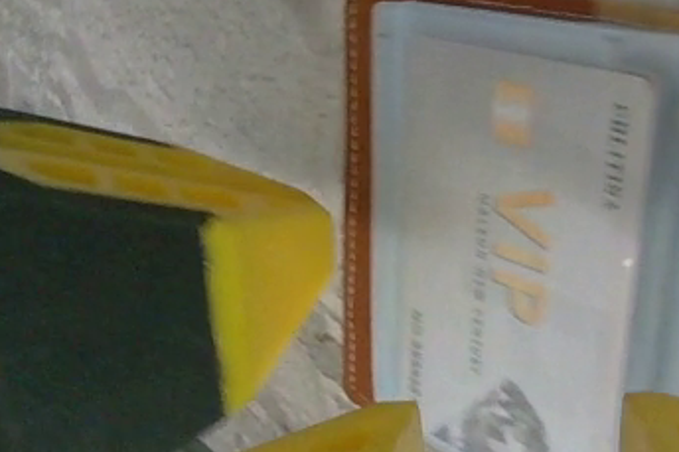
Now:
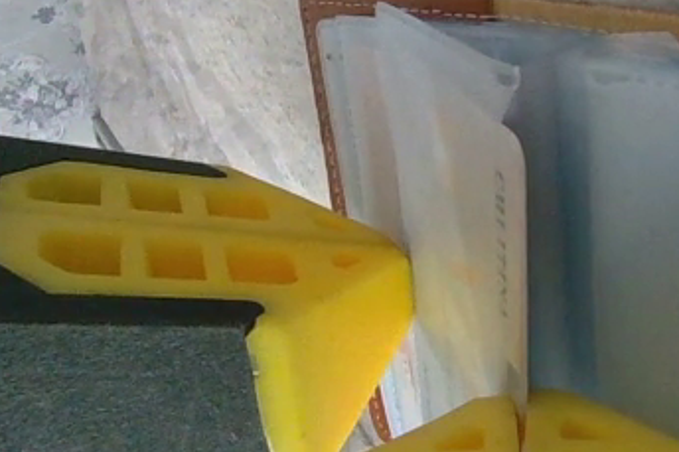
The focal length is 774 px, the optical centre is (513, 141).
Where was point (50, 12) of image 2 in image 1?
out of view
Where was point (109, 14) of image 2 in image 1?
out of view
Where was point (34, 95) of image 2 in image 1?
out of view
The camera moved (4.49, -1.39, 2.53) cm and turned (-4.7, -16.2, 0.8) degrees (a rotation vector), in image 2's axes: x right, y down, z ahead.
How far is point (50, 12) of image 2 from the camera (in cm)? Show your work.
In image 1: out of view, so can't triangulate
Depth by eye ≈ 52.5 cm
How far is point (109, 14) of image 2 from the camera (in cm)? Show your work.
In image 1: out of view, so can't triangulate
Depth by eye ≈ 37.9 cm
